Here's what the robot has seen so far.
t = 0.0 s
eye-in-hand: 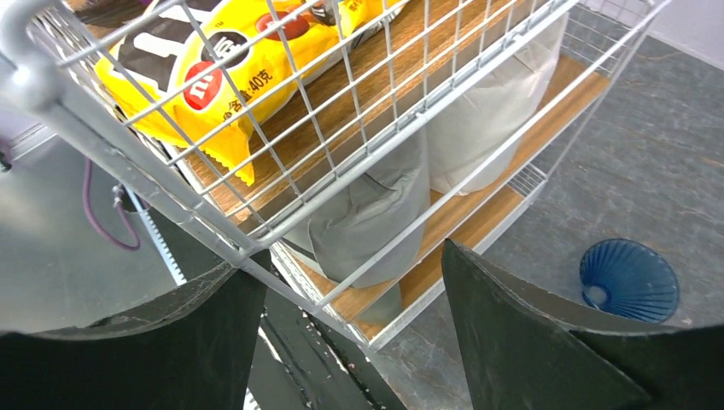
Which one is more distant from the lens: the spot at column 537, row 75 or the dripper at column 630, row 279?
The more distant is the dripper at column 630, row 279.
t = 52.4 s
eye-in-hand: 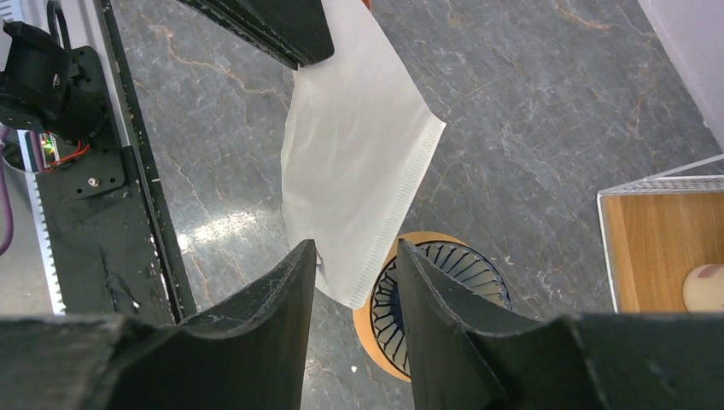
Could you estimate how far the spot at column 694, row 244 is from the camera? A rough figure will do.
Around 45 cm.
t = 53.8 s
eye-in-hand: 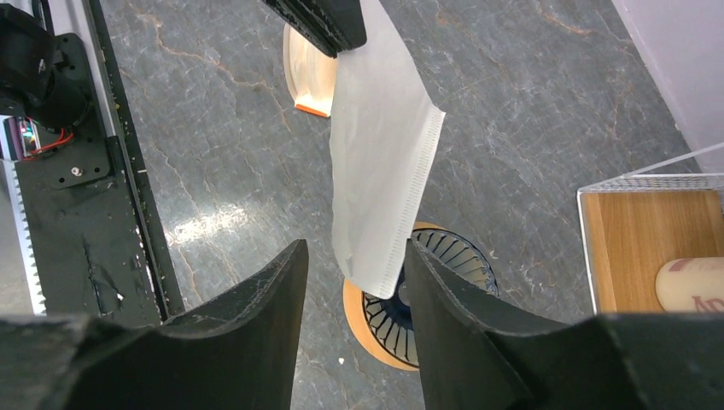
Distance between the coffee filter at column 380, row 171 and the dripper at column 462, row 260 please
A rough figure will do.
Straight line: 14 cm.
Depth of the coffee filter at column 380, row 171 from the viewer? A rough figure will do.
I'd estimate 16 cm.
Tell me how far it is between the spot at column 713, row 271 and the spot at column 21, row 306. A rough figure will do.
My estimate is 76 cm.
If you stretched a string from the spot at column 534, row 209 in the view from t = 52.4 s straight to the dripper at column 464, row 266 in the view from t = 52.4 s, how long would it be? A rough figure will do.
Just about 24 cm.
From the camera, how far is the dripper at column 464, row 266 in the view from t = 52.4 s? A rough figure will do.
It's roughly 27 cm from the lens.
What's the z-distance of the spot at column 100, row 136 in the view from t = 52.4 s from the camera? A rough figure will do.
It's roughly 45 cm from the lens.
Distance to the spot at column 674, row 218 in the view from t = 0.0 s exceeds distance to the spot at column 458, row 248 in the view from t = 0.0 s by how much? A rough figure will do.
About 36 cm.
